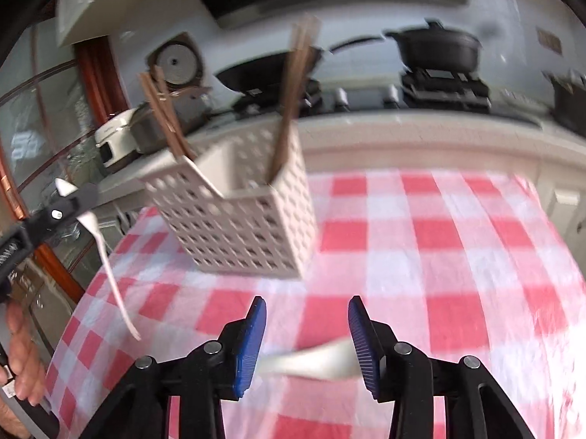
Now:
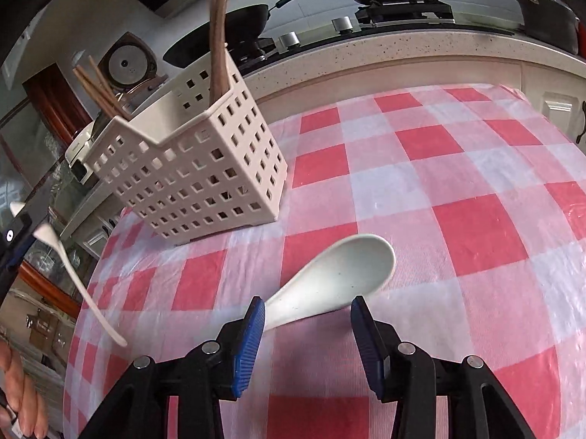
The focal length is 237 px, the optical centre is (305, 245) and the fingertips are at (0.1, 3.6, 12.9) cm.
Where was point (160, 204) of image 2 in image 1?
[203, 239]
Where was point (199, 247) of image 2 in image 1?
[227, 281]
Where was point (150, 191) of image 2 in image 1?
[197, 226]
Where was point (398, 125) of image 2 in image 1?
[416, 212]
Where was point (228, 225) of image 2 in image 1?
[258, 271]
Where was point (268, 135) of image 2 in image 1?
[309, 204]
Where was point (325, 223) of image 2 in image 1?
[340, 293]
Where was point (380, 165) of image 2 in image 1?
[393, 250]
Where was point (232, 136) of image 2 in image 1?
[285, 209]
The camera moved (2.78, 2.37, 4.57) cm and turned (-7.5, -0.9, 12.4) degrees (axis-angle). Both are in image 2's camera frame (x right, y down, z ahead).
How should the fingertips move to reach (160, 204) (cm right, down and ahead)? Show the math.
Same point in image 1: (203, 239)
Lens distortion: too large to triangulate
Depth ≈ 19.0 cm
Right of the camera ≈ -13.6 cm
Down from the camera ≈ -3.8 cm
From the fingertips = (right, down, depth) - fingertips = (-13.6, -3.8, 19.0) - (0.1, 3.6, 12.9) = (-13.7, -7.4, 6.1) cm
Between the fingers? no
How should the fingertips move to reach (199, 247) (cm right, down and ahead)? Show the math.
Same point in image 1: (227, 281)
Lens distortion: too large to triangulate
Depth ≈ 22.4 cm
Right of the camera ≈ -10.8 cm
Down from the camera ≈ 0.1 cm
From the fingertips = (right, down, depth) - fingertips = (-10.8, 0.1, 22.4) - (0.1, 3.6, 12.9) = (-10.9, -3.5, 9.5) cm
Between the fingers? no
